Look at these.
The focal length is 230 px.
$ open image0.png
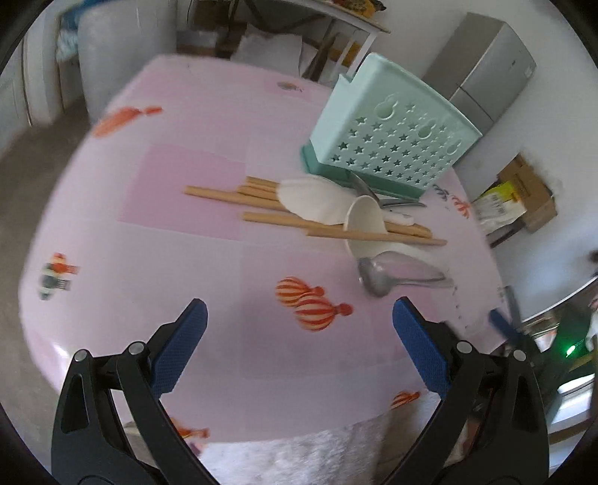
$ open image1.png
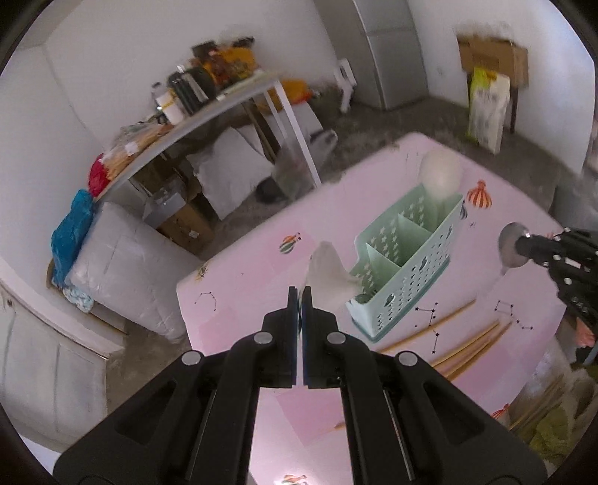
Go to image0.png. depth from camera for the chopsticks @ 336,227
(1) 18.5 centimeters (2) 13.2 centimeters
(1)
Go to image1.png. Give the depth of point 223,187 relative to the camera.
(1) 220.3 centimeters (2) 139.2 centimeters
(2)
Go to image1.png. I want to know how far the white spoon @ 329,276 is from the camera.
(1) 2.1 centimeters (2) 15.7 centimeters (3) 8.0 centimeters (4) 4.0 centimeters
(2)
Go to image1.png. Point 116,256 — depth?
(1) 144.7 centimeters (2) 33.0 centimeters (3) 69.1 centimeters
(3)
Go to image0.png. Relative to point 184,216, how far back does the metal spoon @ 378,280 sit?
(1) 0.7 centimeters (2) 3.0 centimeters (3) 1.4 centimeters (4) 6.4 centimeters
(2)
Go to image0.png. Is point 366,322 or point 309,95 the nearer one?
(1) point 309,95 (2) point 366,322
(2)
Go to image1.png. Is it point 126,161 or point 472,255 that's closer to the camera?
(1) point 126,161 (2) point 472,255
(2)
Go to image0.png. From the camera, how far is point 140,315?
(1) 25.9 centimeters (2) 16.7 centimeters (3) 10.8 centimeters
(3)
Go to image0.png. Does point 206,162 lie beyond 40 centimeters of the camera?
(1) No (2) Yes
(1)
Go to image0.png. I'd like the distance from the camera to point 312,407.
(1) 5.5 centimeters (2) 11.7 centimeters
(2)
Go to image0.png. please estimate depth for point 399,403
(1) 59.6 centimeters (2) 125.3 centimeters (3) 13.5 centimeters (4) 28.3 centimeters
(3)
